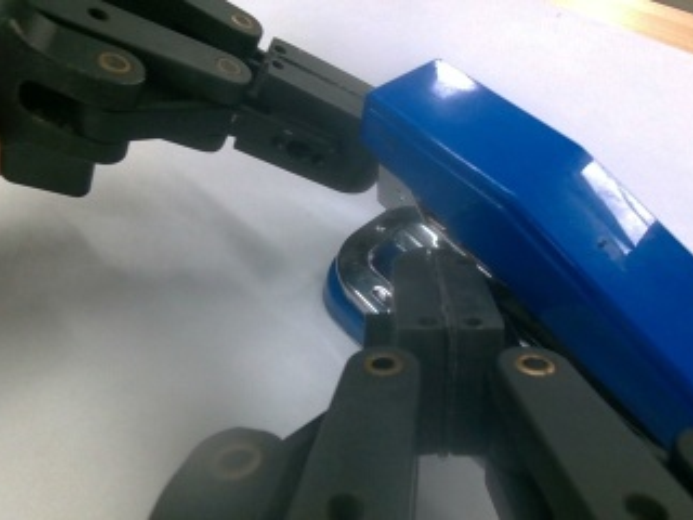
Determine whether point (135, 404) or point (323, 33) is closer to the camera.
point (135, 404)
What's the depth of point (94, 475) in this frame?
11.4cm
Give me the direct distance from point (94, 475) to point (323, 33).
21.7cm
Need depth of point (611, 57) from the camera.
21.2cm
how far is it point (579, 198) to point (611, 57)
17.6cm
